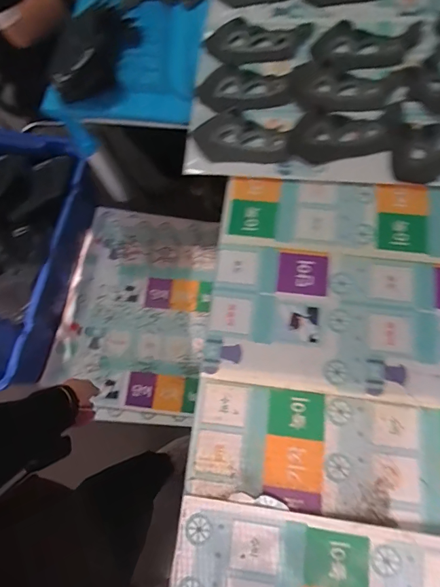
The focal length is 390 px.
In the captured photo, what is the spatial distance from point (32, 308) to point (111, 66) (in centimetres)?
56.9

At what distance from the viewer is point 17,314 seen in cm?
99.9

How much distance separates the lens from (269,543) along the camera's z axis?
0.551 metres

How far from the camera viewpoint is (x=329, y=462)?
22.81 inches

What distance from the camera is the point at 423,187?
70.3 cm

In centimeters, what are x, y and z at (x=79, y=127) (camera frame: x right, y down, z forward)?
(-33.6, -39.8, 92.9)

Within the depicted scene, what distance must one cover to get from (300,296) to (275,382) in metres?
0.151

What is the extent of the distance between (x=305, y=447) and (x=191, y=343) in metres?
0.493

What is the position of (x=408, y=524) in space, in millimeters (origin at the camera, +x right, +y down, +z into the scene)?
(265, 324, 545)

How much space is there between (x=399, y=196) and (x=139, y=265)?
701 mm

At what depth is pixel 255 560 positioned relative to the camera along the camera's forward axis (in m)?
0.547

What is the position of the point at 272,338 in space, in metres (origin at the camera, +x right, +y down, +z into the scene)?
(0.087, 0.075, 0.641)

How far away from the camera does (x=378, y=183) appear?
0.707 meters

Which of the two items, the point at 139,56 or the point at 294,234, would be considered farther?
the point at 139,56

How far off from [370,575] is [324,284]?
0.424 meters

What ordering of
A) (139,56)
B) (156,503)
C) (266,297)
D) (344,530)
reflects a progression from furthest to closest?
(156,503), (139,56), (266,297), (344,530)

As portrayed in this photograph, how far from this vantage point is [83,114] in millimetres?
828

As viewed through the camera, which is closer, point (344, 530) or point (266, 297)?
point (344, 530)

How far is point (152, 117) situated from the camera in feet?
2.658

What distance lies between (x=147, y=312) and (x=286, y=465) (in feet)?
1.994

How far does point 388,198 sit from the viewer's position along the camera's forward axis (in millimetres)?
698

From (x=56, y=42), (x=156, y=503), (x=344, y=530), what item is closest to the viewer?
(x=344, y=530)
